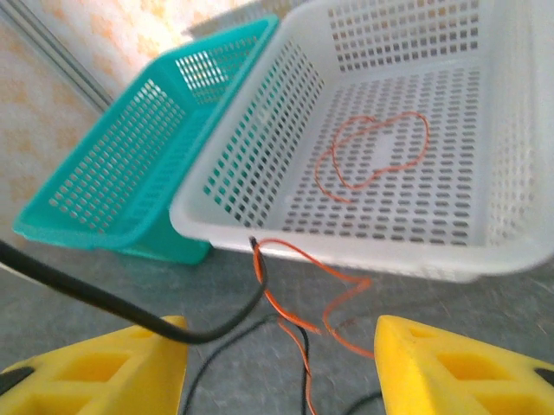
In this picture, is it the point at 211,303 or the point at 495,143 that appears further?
the point at 211,303

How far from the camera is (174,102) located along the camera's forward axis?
1.879ft

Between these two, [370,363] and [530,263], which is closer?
[530,263]

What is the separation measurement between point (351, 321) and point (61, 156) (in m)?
0.719

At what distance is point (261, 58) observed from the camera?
37.8cm

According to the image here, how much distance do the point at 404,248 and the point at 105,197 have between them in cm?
43.6

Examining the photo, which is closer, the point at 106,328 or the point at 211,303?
the point at 211,303

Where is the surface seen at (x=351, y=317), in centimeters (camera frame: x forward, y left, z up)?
(27.3, -5.7, -9.2)

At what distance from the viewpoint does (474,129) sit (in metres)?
0.325

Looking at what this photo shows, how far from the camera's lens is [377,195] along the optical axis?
1.064 feet

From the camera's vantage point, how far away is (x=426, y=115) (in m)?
0.360

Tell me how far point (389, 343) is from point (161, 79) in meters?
0.575

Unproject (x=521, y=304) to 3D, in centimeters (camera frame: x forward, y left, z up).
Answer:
(22.9, -16.5, -6.9)

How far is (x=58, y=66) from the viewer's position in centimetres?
70.1

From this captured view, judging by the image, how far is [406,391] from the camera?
0.237 ft

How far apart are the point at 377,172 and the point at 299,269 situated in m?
0.125

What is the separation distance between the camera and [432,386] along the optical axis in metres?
0.060

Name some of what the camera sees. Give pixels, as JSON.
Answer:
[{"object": "orange-red cable", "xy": [312, 258]}]
